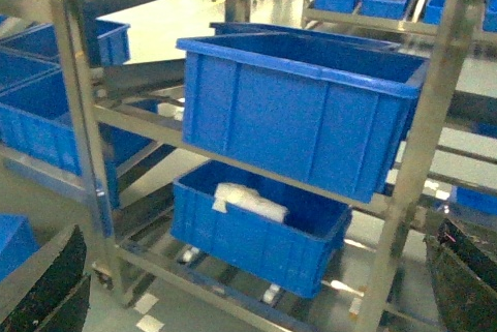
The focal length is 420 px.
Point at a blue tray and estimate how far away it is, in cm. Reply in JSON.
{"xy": [325, 104], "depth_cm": 56.6}
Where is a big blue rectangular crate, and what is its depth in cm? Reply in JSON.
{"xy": [289, 252], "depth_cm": 96.1}
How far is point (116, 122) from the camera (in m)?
0.892
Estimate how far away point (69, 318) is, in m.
0.089
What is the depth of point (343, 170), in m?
0.585
